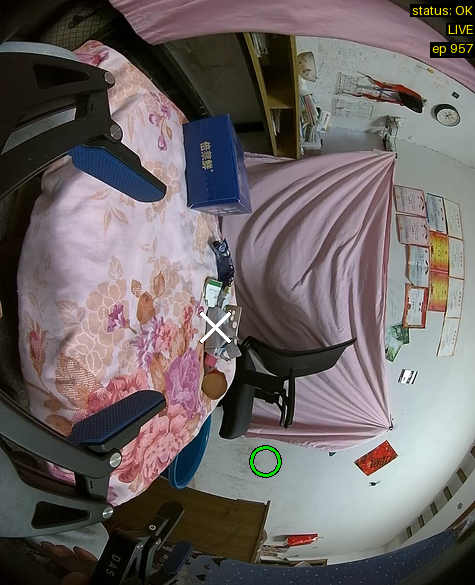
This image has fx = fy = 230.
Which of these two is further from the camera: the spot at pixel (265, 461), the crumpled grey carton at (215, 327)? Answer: Of the spot at pixel (265, 461) and the crumpled grey carton at (215, 327), the camera is farther from the spot at pixel (265, 461).
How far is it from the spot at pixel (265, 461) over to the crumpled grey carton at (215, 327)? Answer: Measured point to point, the spot at pixel (265, 461) and the crumpled grey carton at (215, 327) are 1.638 meters apart.
